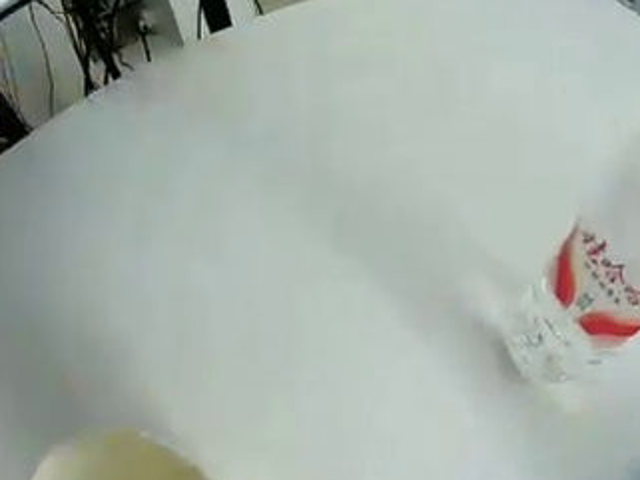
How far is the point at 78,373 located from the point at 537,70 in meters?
0.48

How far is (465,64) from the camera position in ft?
1.21

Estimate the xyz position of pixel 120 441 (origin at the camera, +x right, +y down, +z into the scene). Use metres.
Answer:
(-0.061, 0.062, 0.110)

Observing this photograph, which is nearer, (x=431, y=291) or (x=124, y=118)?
(x=431, y=291)

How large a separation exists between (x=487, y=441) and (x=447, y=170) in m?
0.17

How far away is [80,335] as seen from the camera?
21.3cm

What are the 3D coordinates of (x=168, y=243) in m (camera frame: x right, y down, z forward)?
(-0.093, 0.001, 0.249)

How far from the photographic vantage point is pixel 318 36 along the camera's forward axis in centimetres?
39.6

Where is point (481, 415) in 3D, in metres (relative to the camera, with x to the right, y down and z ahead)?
(0.085, 0.082, 0.188)

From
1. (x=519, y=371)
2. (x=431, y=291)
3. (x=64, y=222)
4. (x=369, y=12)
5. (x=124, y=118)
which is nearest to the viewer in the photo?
(x=519, y=371)

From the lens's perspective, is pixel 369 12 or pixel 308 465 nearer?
pixel 308 465

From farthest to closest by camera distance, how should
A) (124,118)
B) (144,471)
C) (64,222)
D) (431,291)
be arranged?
1. (124,118)
2. (64,222)
3. (431,291)
4. (144,471)

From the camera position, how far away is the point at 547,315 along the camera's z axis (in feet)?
0.56

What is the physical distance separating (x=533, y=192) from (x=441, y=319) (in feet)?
0.43

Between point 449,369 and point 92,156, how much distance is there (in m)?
0.30

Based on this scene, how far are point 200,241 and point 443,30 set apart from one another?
357mm

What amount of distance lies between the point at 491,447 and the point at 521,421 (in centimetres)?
2.2

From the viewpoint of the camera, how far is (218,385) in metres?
0.20

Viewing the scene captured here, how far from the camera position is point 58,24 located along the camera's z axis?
4.135 ft

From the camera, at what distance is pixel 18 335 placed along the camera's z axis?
21.3cm

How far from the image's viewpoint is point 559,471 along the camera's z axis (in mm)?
169

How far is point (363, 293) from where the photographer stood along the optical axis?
22.8 centimetres

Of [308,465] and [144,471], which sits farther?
[308,465]
